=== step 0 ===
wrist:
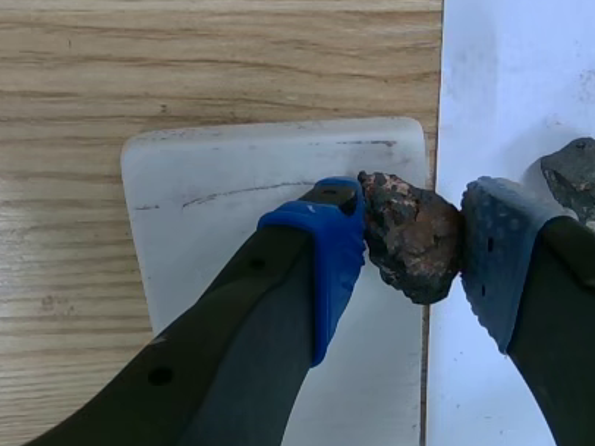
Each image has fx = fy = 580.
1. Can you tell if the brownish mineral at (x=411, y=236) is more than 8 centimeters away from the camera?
Yes.
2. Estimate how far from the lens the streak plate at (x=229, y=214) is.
About 12.1 centimeters.
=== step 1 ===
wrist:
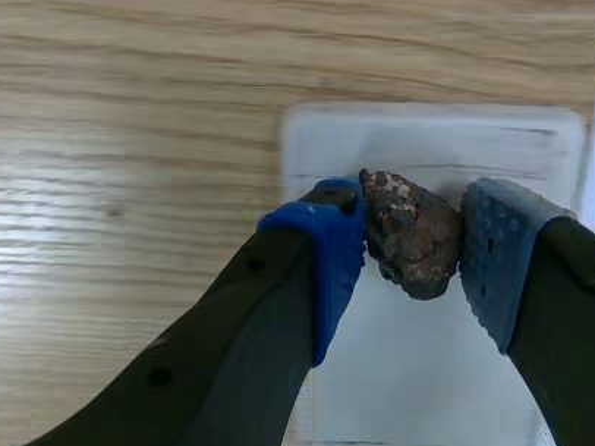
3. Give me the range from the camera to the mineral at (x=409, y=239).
About 12.7 centimeters.
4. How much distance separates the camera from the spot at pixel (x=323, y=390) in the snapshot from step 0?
About 14.2 centimeters.
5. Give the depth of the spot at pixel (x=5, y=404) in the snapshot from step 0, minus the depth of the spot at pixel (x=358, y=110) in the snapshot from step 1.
3.5 centimeters.
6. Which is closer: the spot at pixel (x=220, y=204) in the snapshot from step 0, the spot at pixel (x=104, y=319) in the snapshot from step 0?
The spot at pixel (x=220, y=204) in the snapshot from step 0.
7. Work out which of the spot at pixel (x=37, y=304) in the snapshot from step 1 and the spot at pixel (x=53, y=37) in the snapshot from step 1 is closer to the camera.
The spot at pixel (x=53, y=37) in the snapshot from step 1.
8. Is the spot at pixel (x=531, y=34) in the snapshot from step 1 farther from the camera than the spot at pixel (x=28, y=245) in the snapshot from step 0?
No.
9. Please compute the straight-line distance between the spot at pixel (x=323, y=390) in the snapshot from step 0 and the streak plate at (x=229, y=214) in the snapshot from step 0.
About 5.2 centimeters.
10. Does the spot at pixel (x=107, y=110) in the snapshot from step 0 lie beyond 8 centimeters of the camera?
Yes.
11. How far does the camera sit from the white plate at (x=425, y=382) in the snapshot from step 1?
About 14.0 centimeters.
